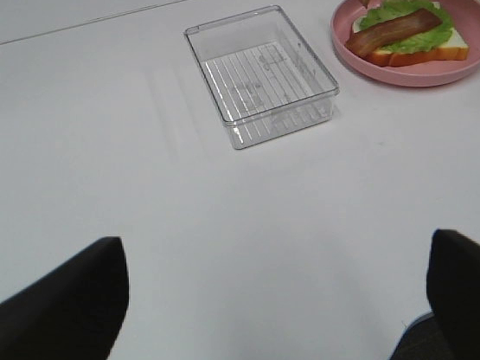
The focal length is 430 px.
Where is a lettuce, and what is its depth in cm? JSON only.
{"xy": [393, 9], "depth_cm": 58.8}
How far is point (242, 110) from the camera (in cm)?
51.9
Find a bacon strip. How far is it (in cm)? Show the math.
Position in the image: (394, 30)
Opposite edges: (348, 49), (433, 14)
Size in pixels = sqrt((433 - 348)**2 + (49 - 14)**2) = 92 px
Real size ~ 12.2 cm
Depth = focal length * real size / size in pixels = 430 * 12.2 / 92 = 57.0 cm
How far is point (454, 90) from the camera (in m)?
0.52
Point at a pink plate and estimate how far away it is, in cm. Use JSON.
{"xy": [476, 24], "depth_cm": 57.5}
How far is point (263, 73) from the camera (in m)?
0.56
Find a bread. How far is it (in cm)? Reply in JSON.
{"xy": [454, 48], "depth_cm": 53.7}
